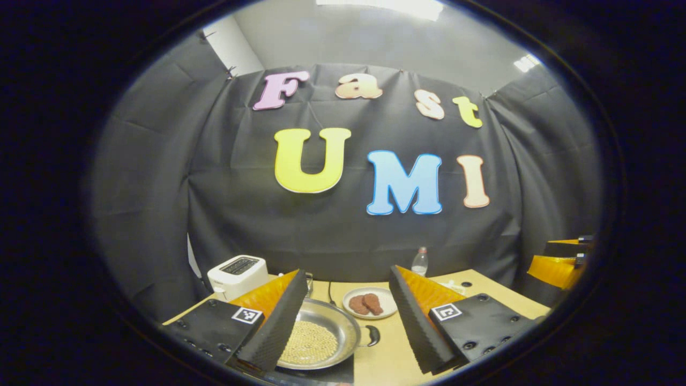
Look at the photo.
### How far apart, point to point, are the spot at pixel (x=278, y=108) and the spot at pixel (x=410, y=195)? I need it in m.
0.833 m

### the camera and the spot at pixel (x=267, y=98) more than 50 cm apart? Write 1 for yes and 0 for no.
1

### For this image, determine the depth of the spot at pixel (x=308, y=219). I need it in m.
0.710 m

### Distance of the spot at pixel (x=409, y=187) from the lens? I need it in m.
0.736 m

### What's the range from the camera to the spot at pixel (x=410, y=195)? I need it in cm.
73.4 cm

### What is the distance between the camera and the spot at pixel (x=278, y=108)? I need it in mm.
749 mm

